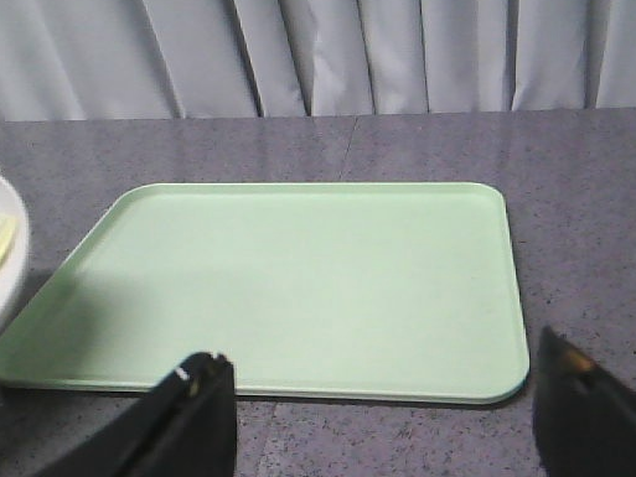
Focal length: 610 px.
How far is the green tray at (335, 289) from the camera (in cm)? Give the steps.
Physical span ≈ 37.8 cm
Edges: (50, 278), (517, 295)
Apparent span = √((517 - 50)² + (295 - 278)²) = 467 px
Depth = focal length × physical span / apparent span = 610 × 37.8 / 467 = 49.4 cm
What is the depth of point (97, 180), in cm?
68.1
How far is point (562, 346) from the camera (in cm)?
11.2
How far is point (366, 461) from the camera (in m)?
0.357
